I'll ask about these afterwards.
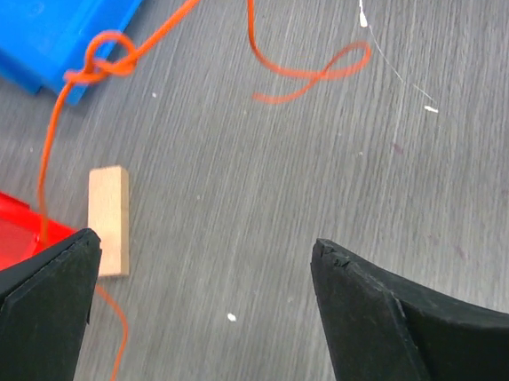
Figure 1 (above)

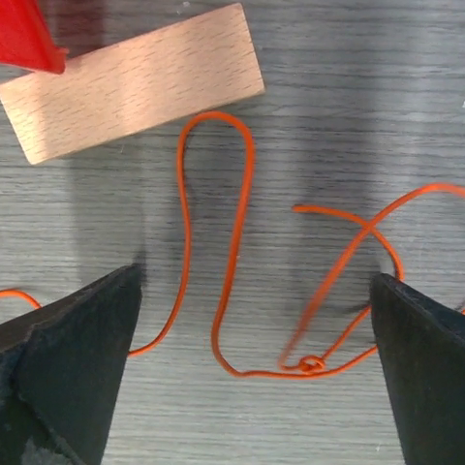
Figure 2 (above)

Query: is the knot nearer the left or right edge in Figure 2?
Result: right
